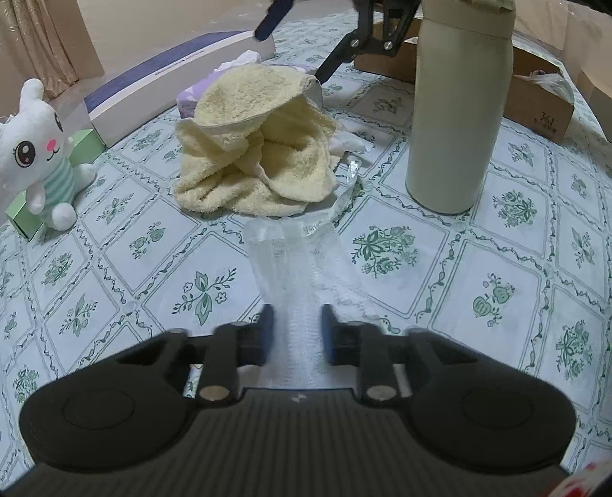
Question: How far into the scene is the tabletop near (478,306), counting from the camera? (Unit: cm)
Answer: 15.5

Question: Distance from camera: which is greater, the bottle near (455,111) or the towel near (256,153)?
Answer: towel

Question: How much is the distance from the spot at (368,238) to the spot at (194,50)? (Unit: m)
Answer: 0.486

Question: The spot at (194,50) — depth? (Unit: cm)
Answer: 42.1

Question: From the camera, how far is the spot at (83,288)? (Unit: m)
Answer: 0.204

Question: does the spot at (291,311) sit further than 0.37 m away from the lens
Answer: no

